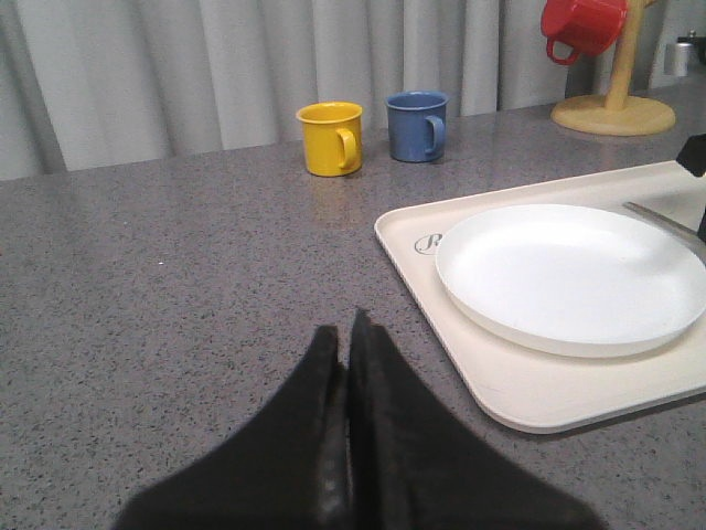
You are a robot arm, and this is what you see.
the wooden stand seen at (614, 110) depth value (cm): 73.4
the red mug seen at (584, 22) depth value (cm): 63.7
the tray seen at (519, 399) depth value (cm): 31.3
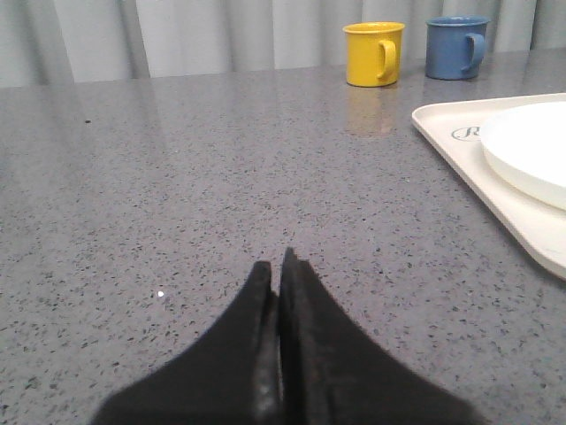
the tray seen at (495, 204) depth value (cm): 25.5
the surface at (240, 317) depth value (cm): 8.8
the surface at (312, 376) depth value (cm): 7.0
